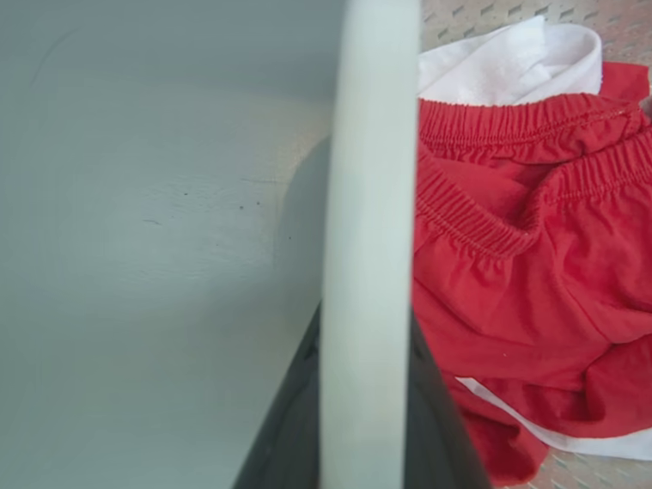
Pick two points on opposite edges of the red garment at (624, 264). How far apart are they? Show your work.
Physical span ≈ 17.7 cm
Edge pixels: (623, 435), (627, 65)
Span in pixels = √((627 − 623)² + (435 − 65)²) = 370 px
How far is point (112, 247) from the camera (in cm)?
18.9
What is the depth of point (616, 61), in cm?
19.2
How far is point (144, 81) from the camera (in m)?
0.18
